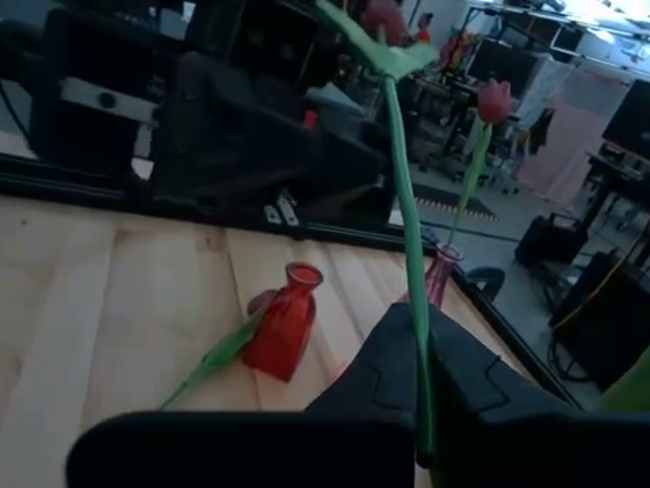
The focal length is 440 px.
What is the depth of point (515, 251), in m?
3.42
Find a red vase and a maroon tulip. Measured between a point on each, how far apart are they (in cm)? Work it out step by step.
Red vase: at (275, 350), depth ≈ 42.3 cm
Maroon tulip: at (494, 95), depth ≈ 48.4 cm
Offset in the image plane ≈ 35.1 cm
Depth offset = 48.4 − 42.3 = 6.1 cm
Total distance = √(offset in the image plane² + depth offset²) = √(35.1² + 6.1²) = 35.6 cm
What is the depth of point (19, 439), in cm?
29.9
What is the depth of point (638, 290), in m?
2.13
